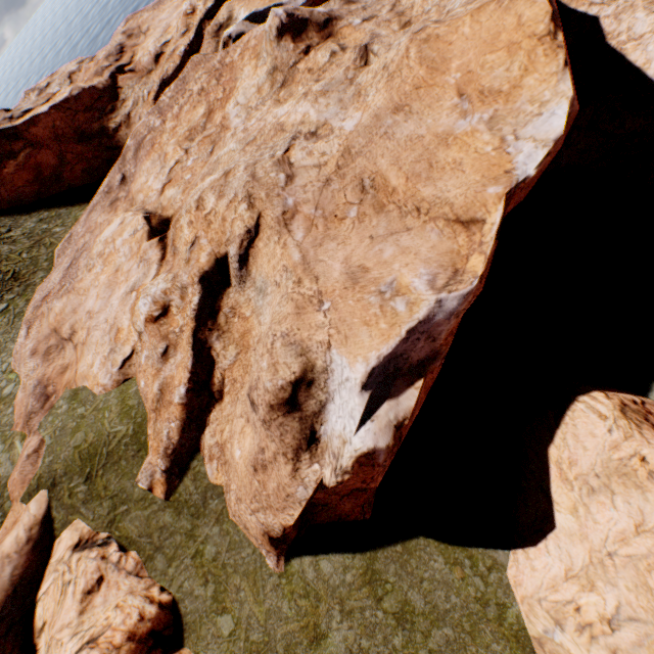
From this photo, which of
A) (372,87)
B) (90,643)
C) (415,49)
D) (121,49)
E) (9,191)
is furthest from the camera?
(121,49)

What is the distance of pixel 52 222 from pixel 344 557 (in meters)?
41.2

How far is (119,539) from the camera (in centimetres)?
1630

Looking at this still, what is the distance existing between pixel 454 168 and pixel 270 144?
12623 millimetres

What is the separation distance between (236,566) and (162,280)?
1537cm

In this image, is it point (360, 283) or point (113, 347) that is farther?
point (113, 347)

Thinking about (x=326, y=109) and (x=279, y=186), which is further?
(x=326, y=109)

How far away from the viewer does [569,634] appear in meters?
10.7

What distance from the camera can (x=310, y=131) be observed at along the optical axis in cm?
1980

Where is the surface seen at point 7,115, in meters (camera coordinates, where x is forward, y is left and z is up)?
(46.50, 45.41, 30.01)

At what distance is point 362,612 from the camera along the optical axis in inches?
512

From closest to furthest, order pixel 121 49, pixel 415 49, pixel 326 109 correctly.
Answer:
pixel 415 49
pixel 326 109
pixel 121 49

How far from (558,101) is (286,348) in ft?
49.2

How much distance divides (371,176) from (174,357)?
14.4 meters

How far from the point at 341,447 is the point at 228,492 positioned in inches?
318

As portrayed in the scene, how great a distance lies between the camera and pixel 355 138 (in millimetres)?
17938

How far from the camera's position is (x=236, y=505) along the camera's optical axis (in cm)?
1523

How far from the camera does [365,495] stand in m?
13.8

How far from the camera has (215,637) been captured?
13.8m

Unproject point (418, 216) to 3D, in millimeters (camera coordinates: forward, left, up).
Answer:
(14859, -4156, 5038)

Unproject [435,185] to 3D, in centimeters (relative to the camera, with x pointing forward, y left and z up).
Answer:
(1486, -495, 643)

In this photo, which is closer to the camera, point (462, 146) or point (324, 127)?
point (462, 146)

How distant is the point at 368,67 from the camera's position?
21016mm
